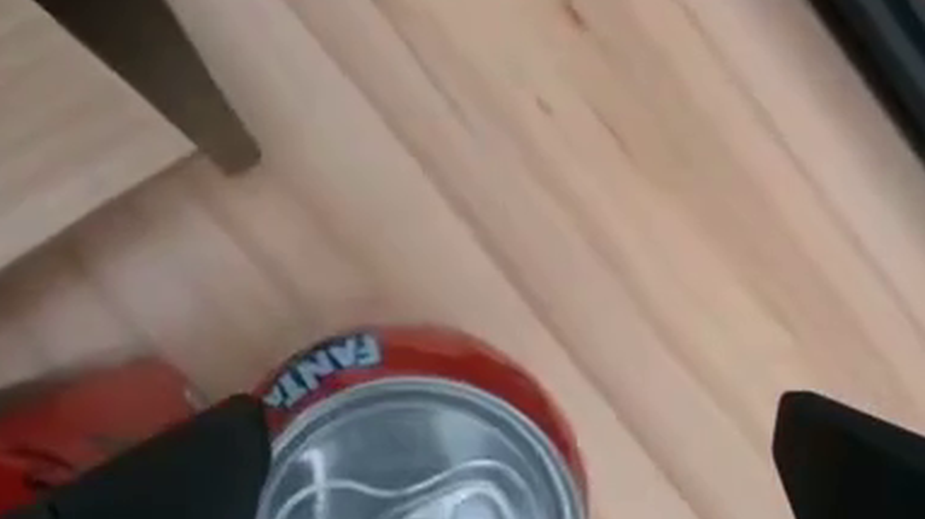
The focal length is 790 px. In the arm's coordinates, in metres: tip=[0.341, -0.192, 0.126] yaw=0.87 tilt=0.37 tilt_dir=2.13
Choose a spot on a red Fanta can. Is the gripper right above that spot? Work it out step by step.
Red Fanta can: at (402, 512)
Going straight down, the gripper lands at: (518, 409)
Gap right in the picture: about -0.017 m
Gap up in the picture: about -0.013 m
Picture right, in the arm's axes = (cos(yaw), sin(yaw)) = (cos(0.87), sin(0.87)) = (0.645, 0.764)
Picture up, in the arm's axes = (-sin(yaw), cos(yaw)) = (-0.764, 0.645)
Move = gap right * picture right + gap up * picture up = -0.017 * (0.645, 0.764) + (-0.013) * (-0.764, 0.645) = (-0.001, -0.021) m
Goal = tip + move = (0.341, -0.192) + (-0.001, -0.021) = (0.340, -0.213) m
Distance to move = sqrt((-0.001)^2 + (-0.021)^2) = 0.021 m
Lined up (within 0.02 m)? 0.021 >= 0.02, so no
